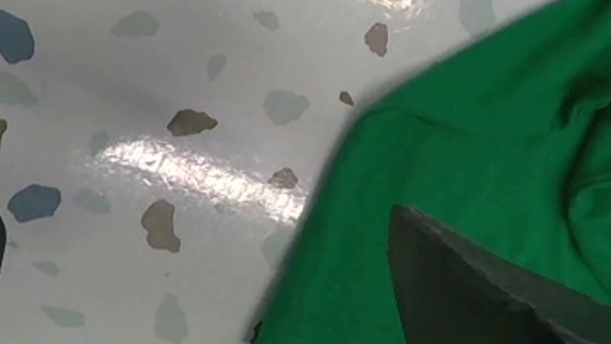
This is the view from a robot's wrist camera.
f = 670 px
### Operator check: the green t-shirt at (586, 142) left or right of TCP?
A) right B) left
A

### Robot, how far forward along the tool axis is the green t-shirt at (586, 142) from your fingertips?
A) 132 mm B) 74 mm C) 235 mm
B

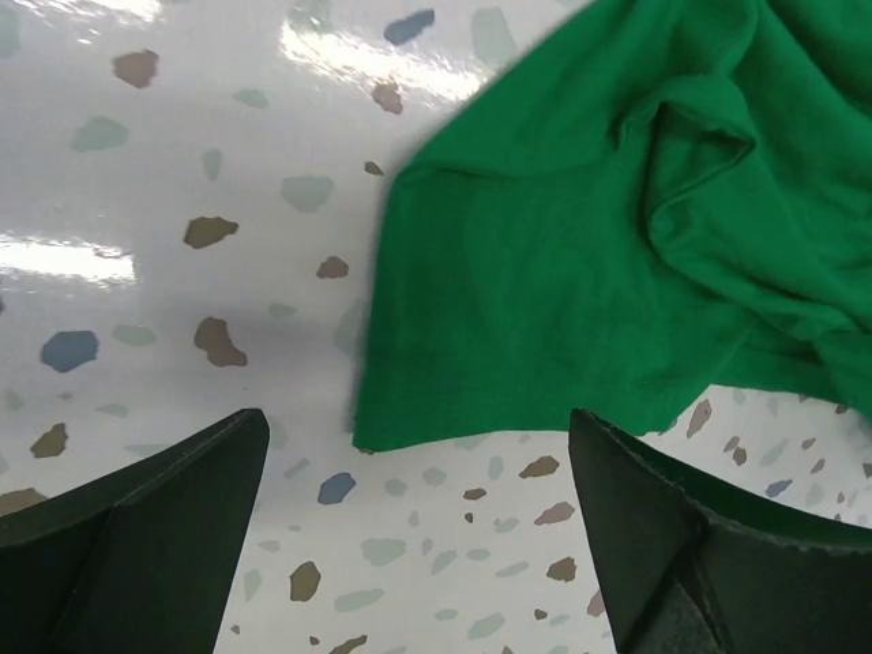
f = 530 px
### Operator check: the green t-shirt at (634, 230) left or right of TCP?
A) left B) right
B

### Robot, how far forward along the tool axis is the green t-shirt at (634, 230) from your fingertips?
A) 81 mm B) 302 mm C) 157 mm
A

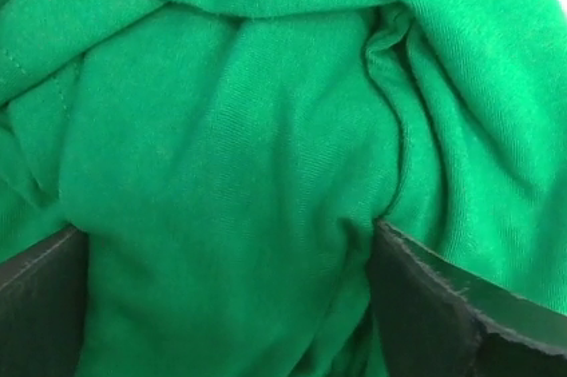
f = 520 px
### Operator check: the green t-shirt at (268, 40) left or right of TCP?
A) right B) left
A

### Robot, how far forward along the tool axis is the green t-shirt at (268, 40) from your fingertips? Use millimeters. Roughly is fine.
24 mm

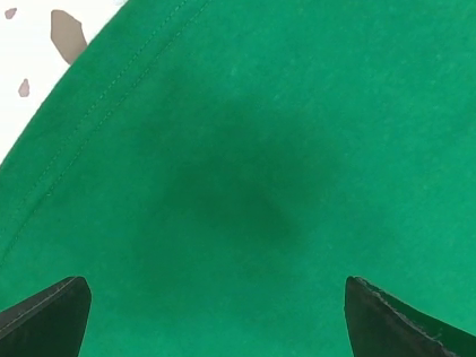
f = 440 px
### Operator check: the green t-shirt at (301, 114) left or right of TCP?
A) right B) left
A

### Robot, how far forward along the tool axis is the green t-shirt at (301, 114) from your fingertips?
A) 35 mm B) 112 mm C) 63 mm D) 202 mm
C

